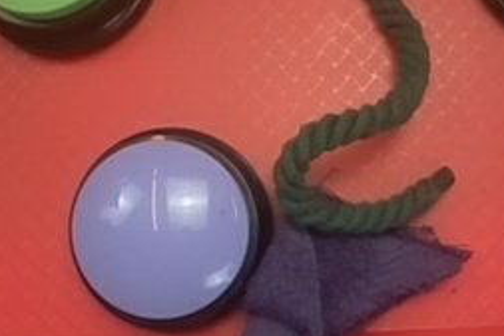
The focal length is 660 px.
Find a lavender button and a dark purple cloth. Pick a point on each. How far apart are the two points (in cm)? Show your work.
Lavender button: at (161, 223), depth ≈ 25.3 cm
Dark purple cloth: at (322, 292), depth ≈ 26.4 cm
Offset across the image ≈ 6.7 cm
Depth offset = 26.4 − 25.3 = 1.1 cm
Total distance = √(offset across the image² + depth offset²) = √(6.7² + 1.1²) = 6.8 cm
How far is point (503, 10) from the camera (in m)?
0.291
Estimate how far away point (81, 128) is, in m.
0.284
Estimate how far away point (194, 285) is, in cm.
25.6
